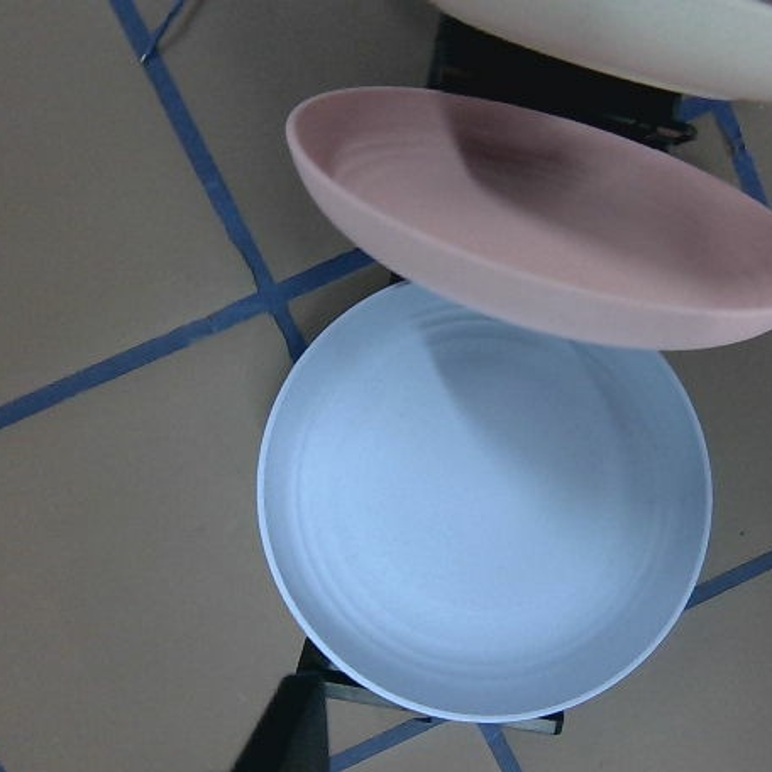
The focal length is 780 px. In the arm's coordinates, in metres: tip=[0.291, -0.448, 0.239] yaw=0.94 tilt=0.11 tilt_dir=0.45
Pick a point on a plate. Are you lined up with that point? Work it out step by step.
Plate: pixel (485, 491)
Spot straight below the gripper: (477, 451)
Error right in the image ≈ 0.003 m
Error up in the image ≈ -0.020 m
Image right, in the arm's axes = (cos(yaw), sin(yaw)) = (cos(0.94), sin(0.94)) = (0.590, 0.808)
Image up, in the arm's axes = (-sin(yaw), cos(yaw)) = (-0.808, 0.590)
Move = error right × image right + error up × image up = 0.003 × (0.590, 0.808) + (-0.020) × (-0.808, 0.590) = (0.018, -0.009) m
Target = tip + move = (0.291, -0.448) + (0.018, -0.009) = (0.309, -0.457) m
Distance to move = √(0.018² + (-0.009)²) = 0.02012 m
Lined up (within 0.02 m)? 0.02012 ≥ 0.02, so no
